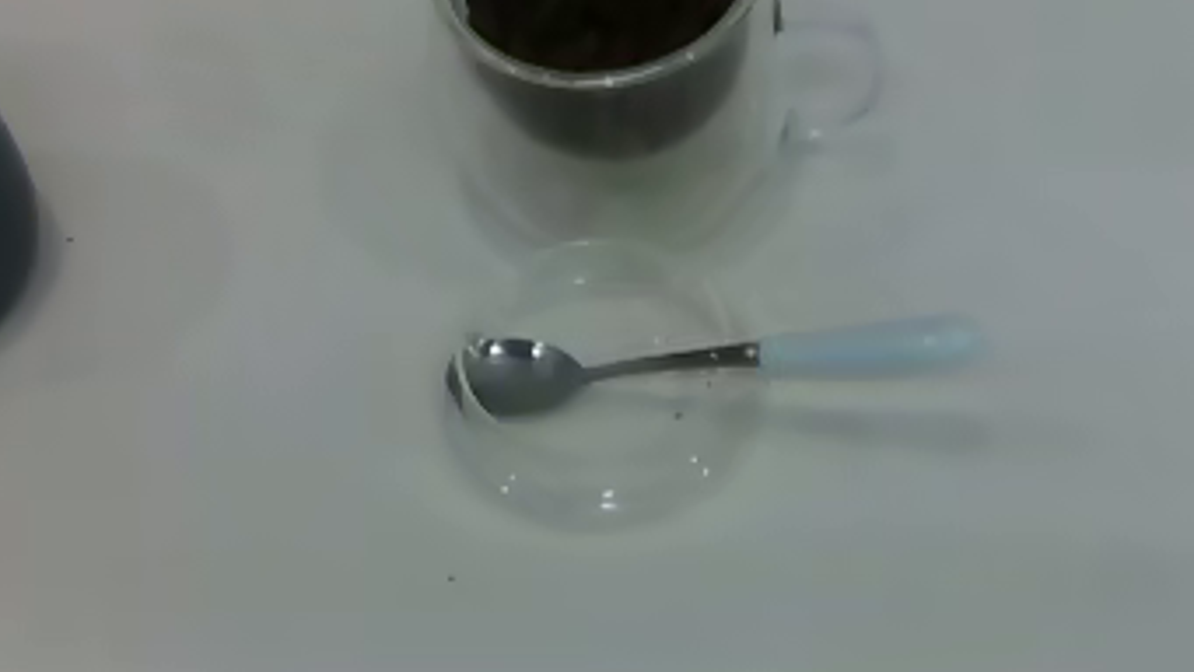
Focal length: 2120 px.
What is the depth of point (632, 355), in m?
0.58
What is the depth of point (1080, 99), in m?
0.63
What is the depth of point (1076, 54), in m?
0.64
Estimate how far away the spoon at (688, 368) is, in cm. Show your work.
Actual size: about 14.6 cm
Endpoints: (446, 382), (981, 353)
Size in pixels = sqrt((981 - 446)^2 + (382 - 353)^2) = 536 px
Distance = focal length * actual size / size in pixels = 2120 * 14.6 / 536 = 57.7 cm
